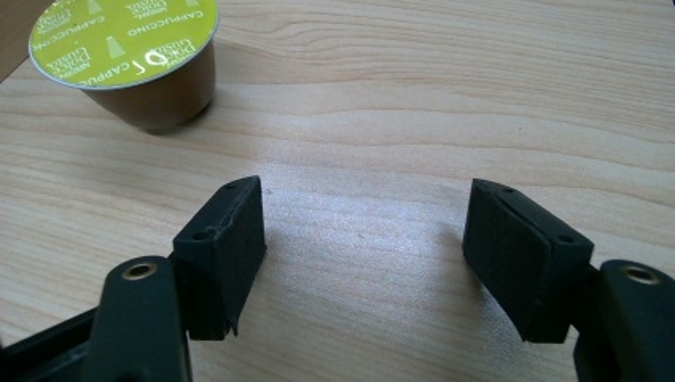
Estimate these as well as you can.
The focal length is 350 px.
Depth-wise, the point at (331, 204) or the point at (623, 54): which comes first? the point at (331, 204)
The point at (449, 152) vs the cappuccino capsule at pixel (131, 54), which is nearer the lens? the cappuccino capsule at pixel (131, 54)
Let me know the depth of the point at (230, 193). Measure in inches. ~3.1 inches
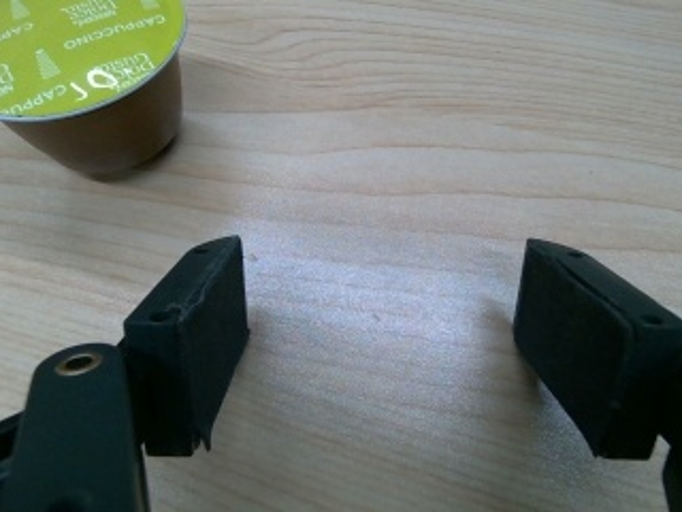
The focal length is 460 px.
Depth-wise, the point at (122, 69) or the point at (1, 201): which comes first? the point at (122, 69)
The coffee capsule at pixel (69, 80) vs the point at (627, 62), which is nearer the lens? the coffee capsule at pixel (69, 80)
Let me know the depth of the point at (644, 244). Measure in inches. ~4.6 inches
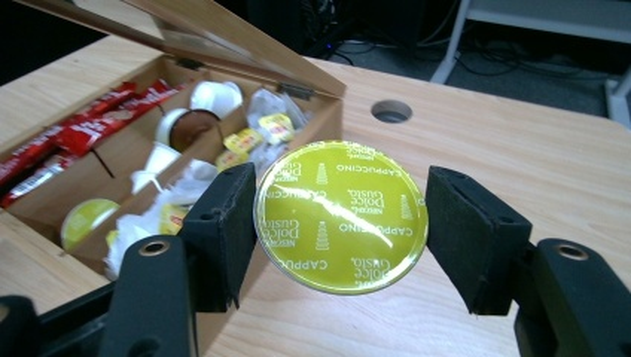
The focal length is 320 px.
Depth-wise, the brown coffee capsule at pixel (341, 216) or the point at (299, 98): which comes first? the brown coffee capsule at pixel (341, 216)
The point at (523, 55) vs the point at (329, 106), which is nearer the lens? the point at (329, 106)
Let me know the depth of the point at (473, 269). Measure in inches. ~2.8 inches
